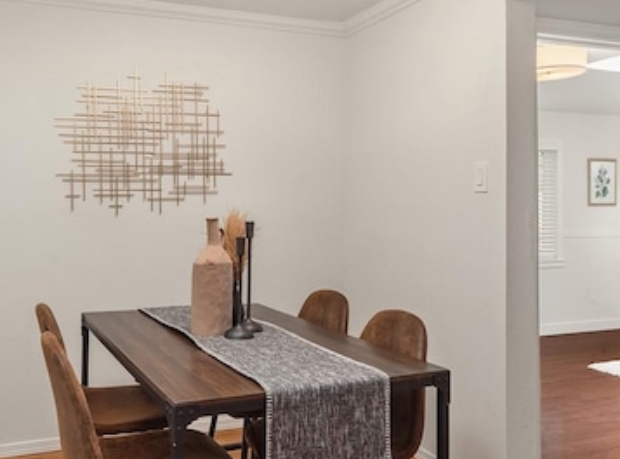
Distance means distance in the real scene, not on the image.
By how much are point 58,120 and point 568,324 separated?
6107 millimetres

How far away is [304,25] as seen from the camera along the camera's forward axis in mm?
4058

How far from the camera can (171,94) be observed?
3739 mm

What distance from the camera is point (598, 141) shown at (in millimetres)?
7917

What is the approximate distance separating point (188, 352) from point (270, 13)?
7.81 ft

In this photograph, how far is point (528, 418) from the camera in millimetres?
2924

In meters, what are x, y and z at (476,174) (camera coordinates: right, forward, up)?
(0.73, 3.06, 0.24)

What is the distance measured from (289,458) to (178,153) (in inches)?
93.3

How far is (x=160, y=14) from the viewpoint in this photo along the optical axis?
3.71 m

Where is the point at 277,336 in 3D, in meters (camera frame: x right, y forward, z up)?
(-0.12, 2.41, -0.38)

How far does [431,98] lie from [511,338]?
1233 millimetres

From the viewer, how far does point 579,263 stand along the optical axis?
25.4 ft

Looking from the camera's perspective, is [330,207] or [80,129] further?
[330,207]

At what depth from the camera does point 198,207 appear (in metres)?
3.80

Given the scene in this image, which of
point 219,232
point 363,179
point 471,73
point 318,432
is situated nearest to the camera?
point 318,432

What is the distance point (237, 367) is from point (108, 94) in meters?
2.17

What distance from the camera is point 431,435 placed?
11.2ft

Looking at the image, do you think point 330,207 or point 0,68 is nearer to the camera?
point 0,68

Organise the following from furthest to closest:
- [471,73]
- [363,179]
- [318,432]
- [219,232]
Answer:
[363,179]
[471,73]
[219,232]
[318,432]

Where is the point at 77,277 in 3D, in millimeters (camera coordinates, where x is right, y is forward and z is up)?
(-1227, 3521, -253)

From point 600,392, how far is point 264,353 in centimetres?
388

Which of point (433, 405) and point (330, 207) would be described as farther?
point (330, 207)

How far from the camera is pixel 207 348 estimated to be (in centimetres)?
219
